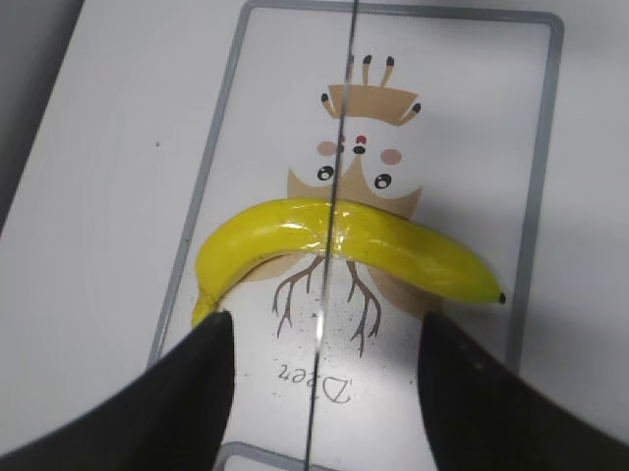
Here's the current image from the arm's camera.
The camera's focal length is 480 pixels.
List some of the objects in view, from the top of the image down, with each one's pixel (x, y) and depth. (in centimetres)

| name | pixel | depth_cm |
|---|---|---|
| white deer cutting board | [441, 123] | 30.9 |
| yellow banana | [423, 257] | 26.3 |

